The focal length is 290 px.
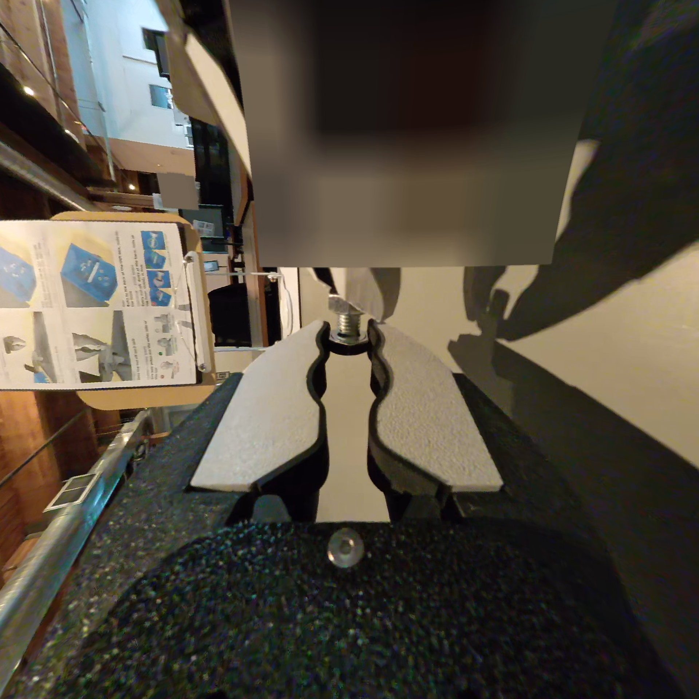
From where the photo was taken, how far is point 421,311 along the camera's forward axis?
191mm

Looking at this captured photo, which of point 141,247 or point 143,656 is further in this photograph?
point 141,247

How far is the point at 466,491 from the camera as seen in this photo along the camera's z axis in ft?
0.208

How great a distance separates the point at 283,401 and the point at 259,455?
0.060 feet

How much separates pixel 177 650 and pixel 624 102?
0.544 feet

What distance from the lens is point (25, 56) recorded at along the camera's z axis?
3.939 m

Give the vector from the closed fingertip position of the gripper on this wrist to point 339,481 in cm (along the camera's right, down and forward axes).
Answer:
(-1.3, 17.9, 23.4)

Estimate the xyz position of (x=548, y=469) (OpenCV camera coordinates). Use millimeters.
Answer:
(46, 28, 68)

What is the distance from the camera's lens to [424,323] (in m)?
0.190

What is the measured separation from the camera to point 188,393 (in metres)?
0.554

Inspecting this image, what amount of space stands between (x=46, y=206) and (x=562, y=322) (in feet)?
19.217

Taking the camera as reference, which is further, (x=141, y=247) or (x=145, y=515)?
(x=141, y=247)

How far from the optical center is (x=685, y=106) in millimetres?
79

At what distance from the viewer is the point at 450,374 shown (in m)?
0.097

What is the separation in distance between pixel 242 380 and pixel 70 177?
6562 millimetres

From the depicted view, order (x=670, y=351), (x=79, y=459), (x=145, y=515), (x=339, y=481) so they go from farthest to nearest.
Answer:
(x=79, y=459) → (x=339, y=481) → (x=670, y=351) → (x=145, y=515)

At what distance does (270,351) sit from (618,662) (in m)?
0.102

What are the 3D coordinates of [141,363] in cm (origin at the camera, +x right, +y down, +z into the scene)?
(-37.5, 2.5, 52.8)

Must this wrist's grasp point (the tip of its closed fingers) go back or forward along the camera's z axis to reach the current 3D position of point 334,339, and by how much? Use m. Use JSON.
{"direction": "back", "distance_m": 0.025}

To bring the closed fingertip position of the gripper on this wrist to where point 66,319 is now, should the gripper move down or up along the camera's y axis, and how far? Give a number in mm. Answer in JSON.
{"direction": "up", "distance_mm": 41}

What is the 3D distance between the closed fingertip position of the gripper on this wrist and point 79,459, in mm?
6407

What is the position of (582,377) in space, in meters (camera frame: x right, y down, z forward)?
(0.085, 0.010, 0.108)

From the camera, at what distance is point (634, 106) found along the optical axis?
0.288ft

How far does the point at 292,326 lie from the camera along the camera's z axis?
529 millimetres

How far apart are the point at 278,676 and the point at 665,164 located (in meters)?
0.144

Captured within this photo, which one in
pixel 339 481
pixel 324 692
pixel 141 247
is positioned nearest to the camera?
pixel 324 692
